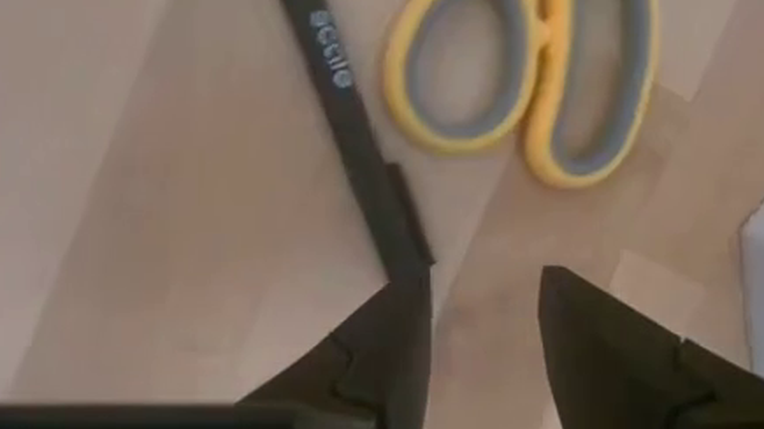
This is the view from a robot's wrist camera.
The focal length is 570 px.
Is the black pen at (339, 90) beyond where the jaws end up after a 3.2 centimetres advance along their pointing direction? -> yes
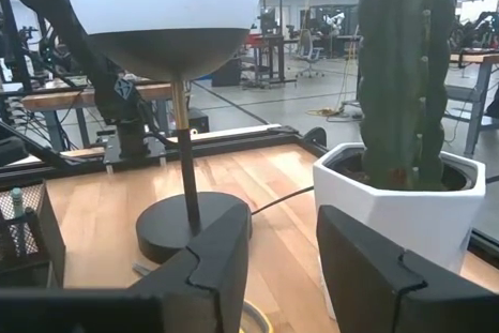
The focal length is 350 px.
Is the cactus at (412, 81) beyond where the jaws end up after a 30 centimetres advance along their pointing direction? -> no
